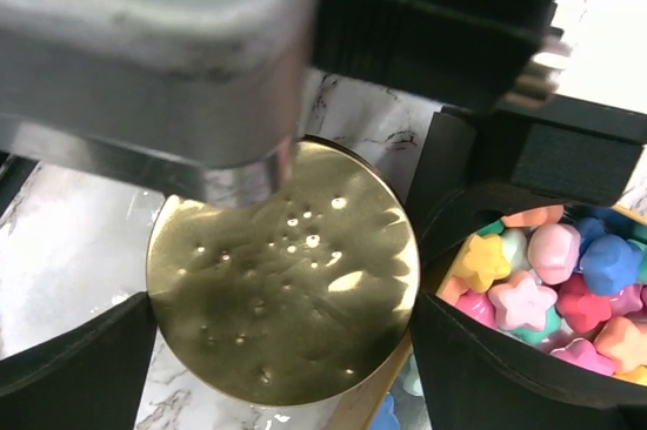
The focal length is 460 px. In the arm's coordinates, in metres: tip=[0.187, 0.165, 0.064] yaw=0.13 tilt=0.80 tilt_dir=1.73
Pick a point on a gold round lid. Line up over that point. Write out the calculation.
Gold round lid: at (281, 296)
Going straight down, the gripper lands at: (280, 301)
Gap right in the picture ≈ 0.001 m
Gap up in the picture ≈ 0.005 m
Picture right, in the arm's axes = (cos(yaw), sin(yaw)) = (cos(0.13), sin(0.13)) = (0.992, 0.130)
Picture up, in the arm's axes = (-sin(yaw), cos(yaw)) = (-0.130, 0.992)
Move = gap right × picture right + gap up × picture up = 0.001 × (0.992, 0.130) + 0.005 × (-0.130, 0.992) = (0.000, 0.005) m
New position = tip + move = (0.187, 0.165) + (0.000, 0.005) = (0.187, 0.170) m
Length of the move = √(0.000² + 0.005²) = 0.005 m
Lined up already (within 0.02 m)? 0.005 < 0.02, so yes
